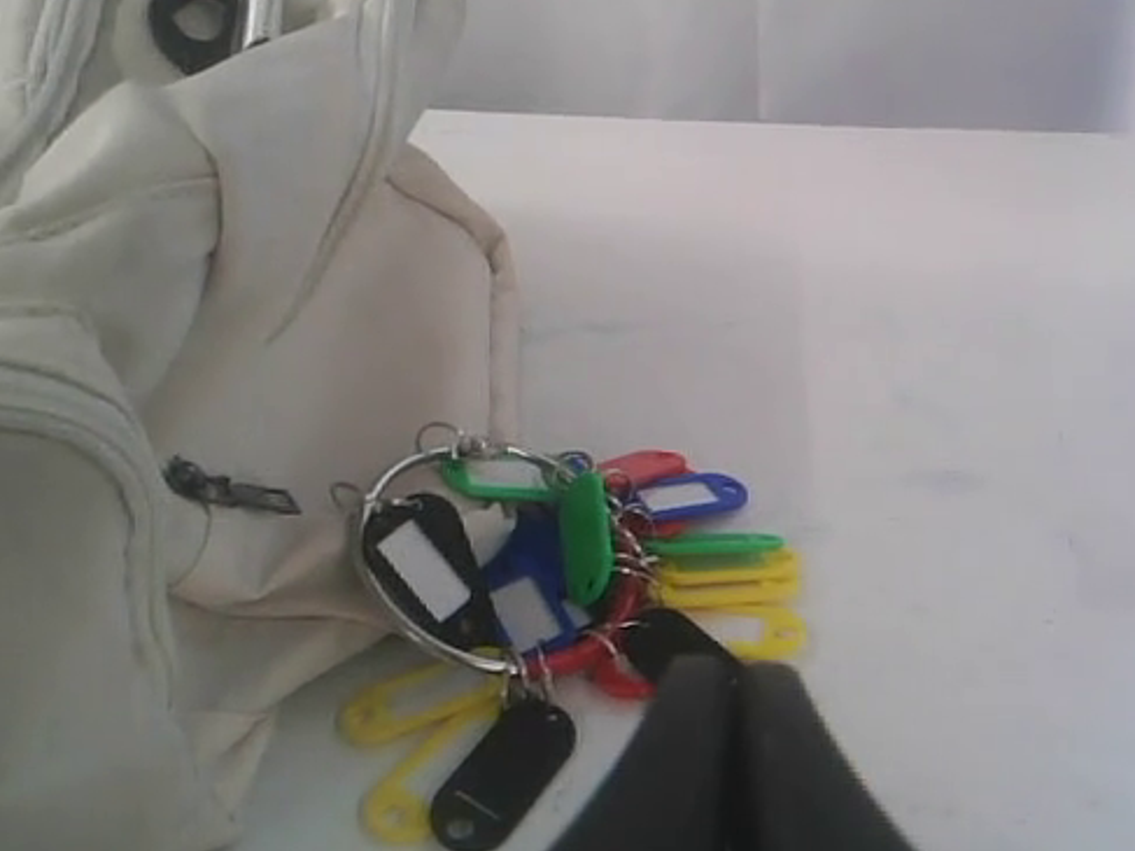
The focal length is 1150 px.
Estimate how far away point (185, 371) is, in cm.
24.3
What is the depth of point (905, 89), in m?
0.745
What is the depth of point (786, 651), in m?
0.343
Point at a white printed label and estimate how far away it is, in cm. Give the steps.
Pixel: (427, 574)
Edges: (392, 532), (456, 609)
Apparent size = √((456 - 392)² + (609 - 532)²) = 100 px
Real size ≈ 2.9 cm
Distance = focal length × real size / apparent size = 1150 × 2.9 / 100 = 33.4 cm
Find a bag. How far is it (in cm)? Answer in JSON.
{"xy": [248, 287], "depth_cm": 24.4}
